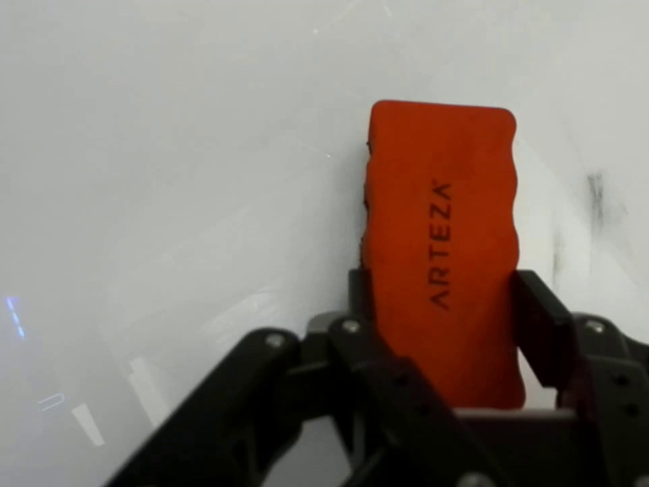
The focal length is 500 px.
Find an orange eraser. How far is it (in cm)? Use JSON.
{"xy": [443, 223], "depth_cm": 16.7}
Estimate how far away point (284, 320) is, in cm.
19.6
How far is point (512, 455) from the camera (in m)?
0.086
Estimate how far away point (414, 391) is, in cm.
9.3
